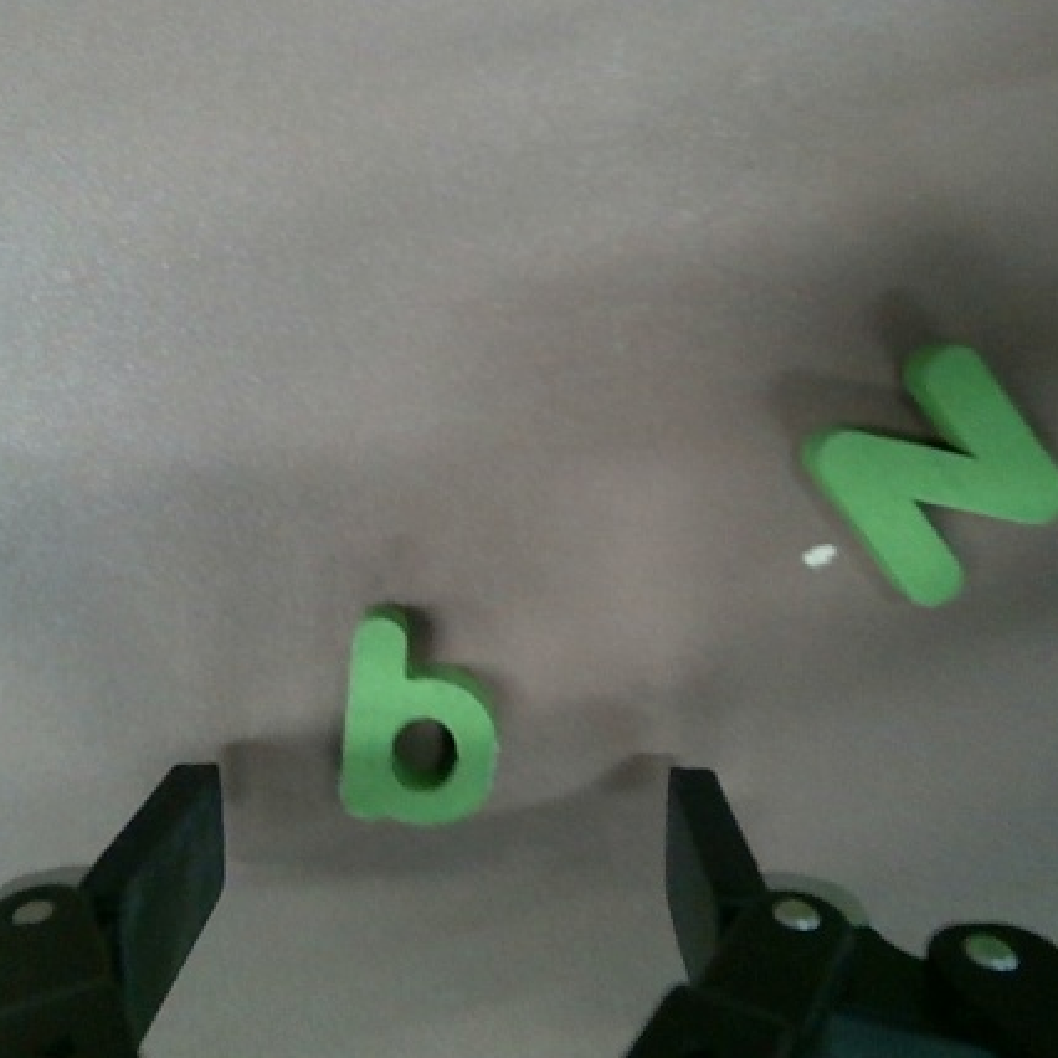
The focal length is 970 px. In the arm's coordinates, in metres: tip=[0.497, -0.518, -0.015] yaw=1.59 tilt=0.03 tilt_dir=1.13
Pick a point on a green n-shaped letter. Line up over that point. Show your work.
Green n-shaped letter: pixel (999, 475)
Spot straight below the gripper: (441, 838)
Error right in the image ≈ 0.087 m
Error up in the image ≈ 0.061 m
Image right, in the arm's axes = (cos(yaw), sin(yaw)) = (cos(1.59), sin(1.59)) = (-0.019, 1.000)
Image up, in the arm's axes = (-sin(yaw), cos(yaw)) = (-1.000, -0.019)
Move = error right × image right + error up × image up = 0.087 × (-0.019, 1.000) + 0.061 × (-1.000, -0.019) = (-0.063, 0.086) m
New position = tip + move = (0.497, -0.518) + (-0.063, 0.086) = (0.434, -0.432) m
Length of the move = √((-0.063)² + 0.086²) = 0.107 m
Lined up already (within 0.02 m)? 0.107 ≥ 0.02, so no
